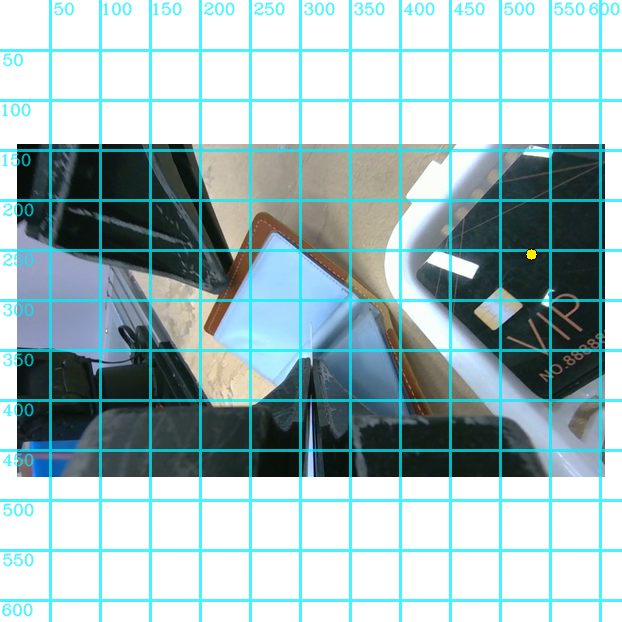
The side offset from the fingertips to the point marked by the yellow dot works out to 63 millimetres to the right.
